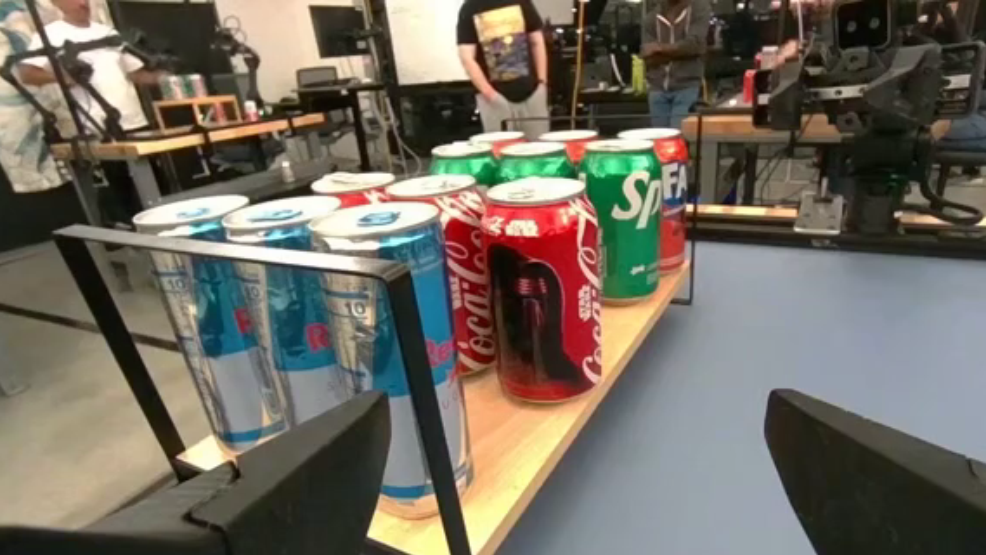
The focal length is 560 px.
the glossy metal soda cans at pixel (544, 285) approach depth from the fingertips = 19.2 centimeters
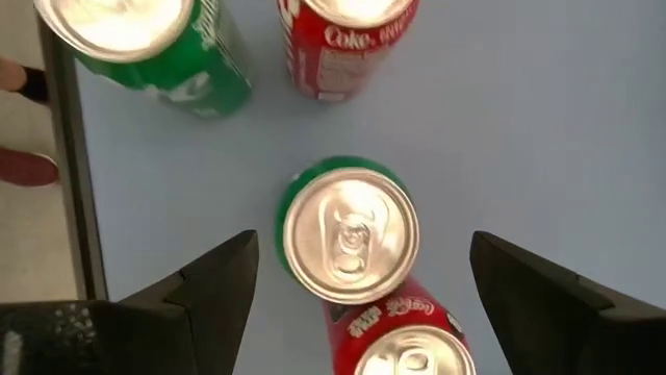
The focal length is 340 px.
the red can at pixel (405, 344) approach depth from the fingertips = 1.2 centimeters
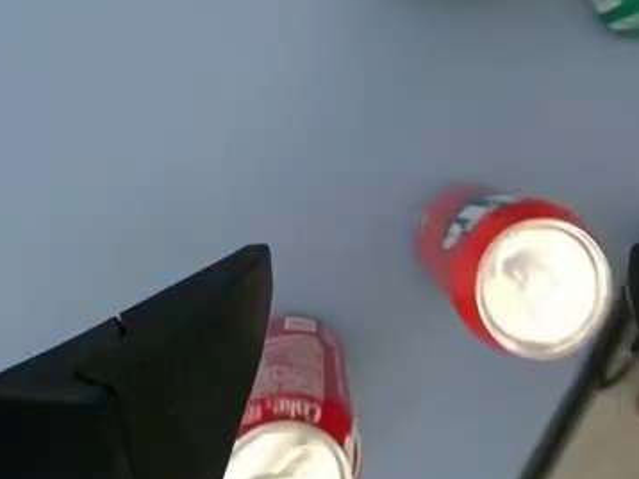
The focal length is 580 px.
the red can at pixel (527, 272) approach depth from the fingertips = 9.6 centimeters
